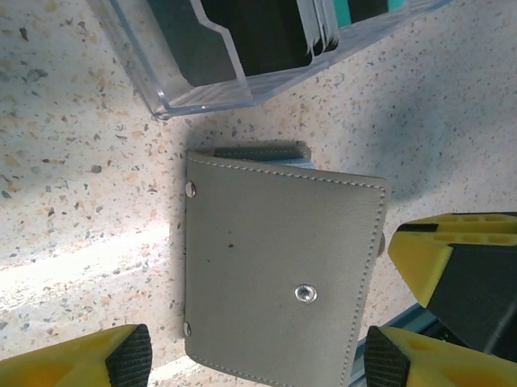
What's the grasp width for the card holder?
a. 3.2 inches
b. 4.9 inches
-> a. 3.2 inches
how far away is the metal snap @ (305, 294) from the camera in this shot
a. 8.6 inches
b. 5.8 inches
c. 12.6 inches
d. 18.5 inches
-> b. 5.8 inches
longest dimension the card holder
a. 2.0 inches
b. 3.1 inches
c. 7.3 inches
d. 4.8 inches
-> d. 4.8 inches
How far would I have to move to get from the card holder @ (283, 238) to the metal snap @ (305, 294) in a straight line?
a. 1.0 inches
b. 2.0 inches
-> a. 1.0 inches
